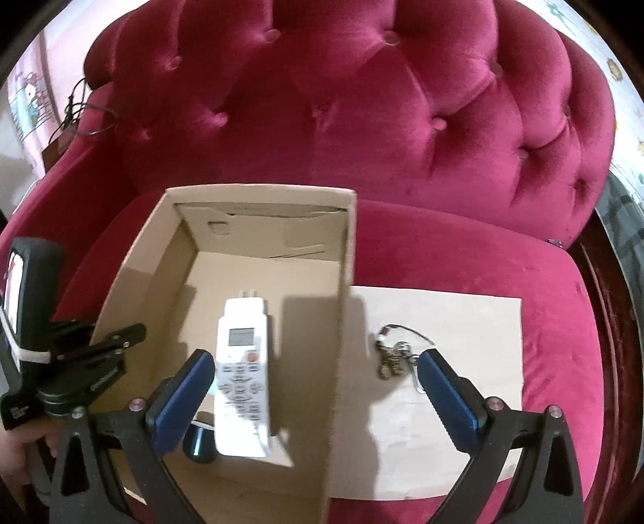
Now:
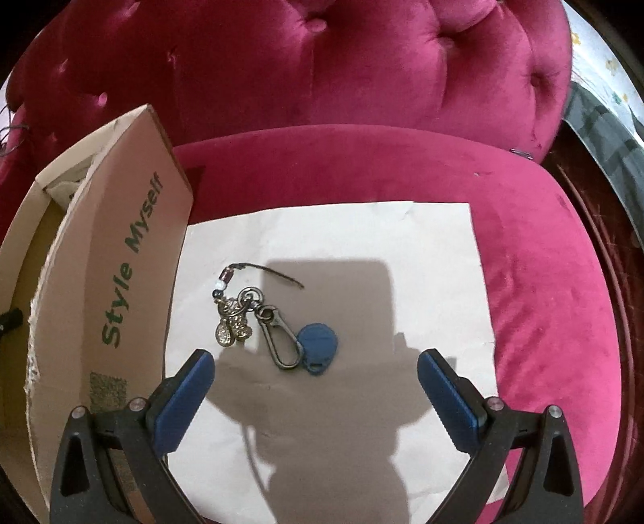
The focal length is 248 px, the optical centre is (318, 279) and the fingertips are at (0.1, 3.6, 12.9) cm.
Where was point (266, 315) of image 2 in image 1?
[414, 360]
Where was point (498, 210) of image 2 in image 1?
[537, 299]
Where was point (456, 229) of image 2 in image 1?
[512, 315]
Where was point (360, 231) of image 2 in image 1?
[462, 312]
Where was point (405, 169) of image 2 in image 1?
[486, 263]
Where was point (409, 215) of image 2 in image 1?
[488, 304]
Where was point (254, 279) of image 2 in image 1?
[404, 336]
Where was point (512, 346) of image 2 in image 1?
[531, 386]
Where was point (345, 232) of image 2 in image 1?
[455, 312]
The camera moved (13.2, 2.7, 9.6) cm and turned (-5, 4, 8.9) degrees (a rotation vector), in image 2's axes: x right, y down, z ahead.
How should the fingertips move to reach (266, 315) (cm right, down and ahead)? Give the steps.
Same point in image 1: (414, 360)
Lens distortion: too large to triangulate
Depth by eye: about 16.6 cm
Right of the camera = (x - centre x) * depth / focal length = (266 - 318) * 16.6 / 248 = -3.5 cm
Down from the camera = (y - centre y) * depth / focal length = (315 - 279) * 16.6 / 248 = 2.4 cm
Offset = (right, down, depth) - fingertips = (-3.5, 2.4, 16.6) - (0.1, 3.6, 12.9) = (-3.6, -1.2, 3.7) cm
Would closing now pinch that exact spot? no
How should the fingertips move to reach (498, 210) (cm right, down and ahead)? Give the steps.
Same point in image 1: (537, 299)
Lens distortion: too large to triangulate
Depth by eye: about 20.4 cm
Right of the camera: about 19.1 cm
Down from the camera: about -7.3 cm
Offset = (right, down, depth) - fingertips = (19.1, -7.3, 20.4) - (0.1, 3.6, 12.9) = (19.0, -10.9, 7.5) cm
Would closing now pinch that exact spot? no
